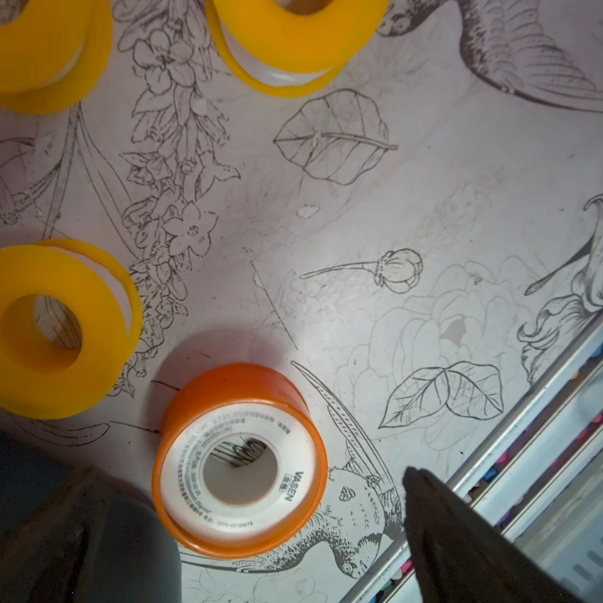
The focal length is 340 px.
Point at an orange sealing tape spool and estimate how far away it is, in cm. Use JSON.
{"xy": [239, 478], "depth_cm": 15.6}
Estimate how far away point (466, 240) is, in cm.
15.0
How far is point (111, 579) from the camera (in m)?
0.119
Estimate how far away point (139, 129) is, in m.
0.125
